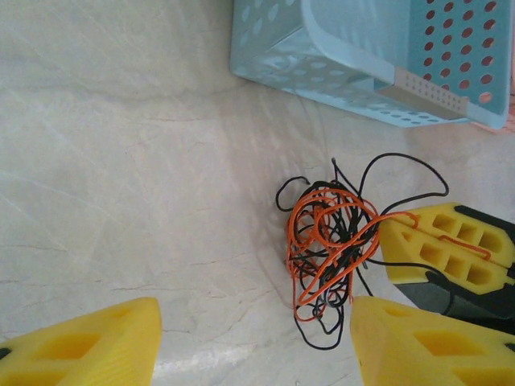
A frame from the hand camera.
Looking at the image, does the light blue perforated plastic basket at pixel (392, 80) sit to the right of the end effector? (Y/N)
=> Y
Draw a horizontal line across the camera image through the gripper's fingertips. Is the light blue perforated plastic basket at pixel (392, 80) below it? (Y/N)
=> N
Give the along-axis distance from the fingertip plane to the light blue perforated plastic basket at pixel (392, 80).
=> about 103 mm
